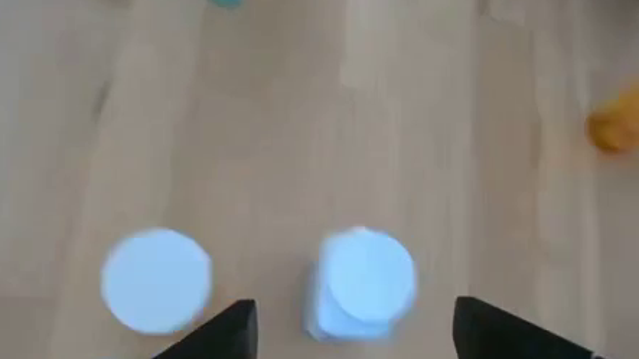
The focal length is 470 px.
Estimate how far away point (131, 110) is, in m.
0.285
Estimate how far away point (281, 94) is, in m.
0.304
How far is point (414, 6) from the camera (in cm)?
34.0
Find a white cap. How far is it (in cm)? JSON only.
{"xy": [156, 281], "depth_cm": 19.9}
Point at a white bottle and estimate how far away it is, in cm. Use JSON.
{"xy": [362, 294], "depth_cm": 19.5}
